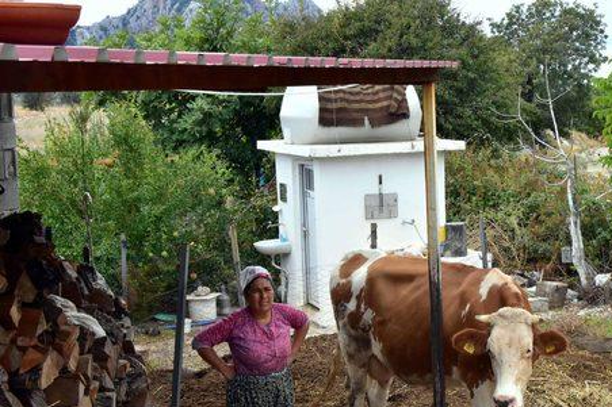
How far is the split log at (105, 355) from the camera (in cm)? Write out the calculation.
Edges: (109, 338), (109, 377)
Actual size ≈ 24.7 cm
Size in pixels = 377 - 338 = 39 px
Focal length ≈ 1140 px
Depth = focal length × actual size / size in pixels = 1140 × 24.7 / 39 = 722.0 cm
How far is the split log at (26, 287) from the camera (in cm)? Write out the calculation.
Edges: (19, 277), (33, 301)
Actual size ≈ 16.4 cm
Size in pixels = √((33 - 19)² + (301 - 277)²) = 28 px
Depth = focal length × actual size / size in pixels = 1140 × 16.4 / 28 = 667.7 cm
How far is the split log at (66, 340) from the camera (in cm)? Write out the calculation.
Edges: (66, 325), (66, 358)
Actual size ≈ 19.6 cm
Size in pixels = 358 - 325 = 33 px
Depth = focal length × actual size / size in pixels = 1140 × 19.6 / 33 = 677.1 cm
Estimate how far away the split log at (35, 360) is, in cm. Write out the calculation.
Edges: (20, 365), (47, 350)
Actual size ≈ 17.6 cm
Size in pixels = √((47 - 20)² + (365 - 350)²) = 31 px
Depth = focal length × actual size / size in pixels = 1140 × 17.6 / 31 = 647.2 cm
